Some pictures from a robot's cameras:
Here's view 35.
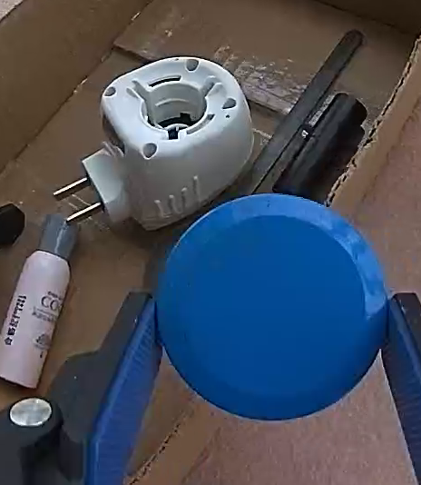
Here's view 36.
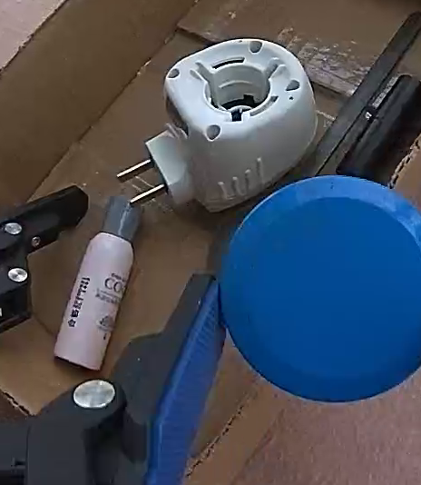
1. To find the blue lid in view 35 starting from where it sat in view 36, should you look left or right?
Left
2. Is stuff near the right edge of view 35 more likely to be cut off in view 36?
Yes
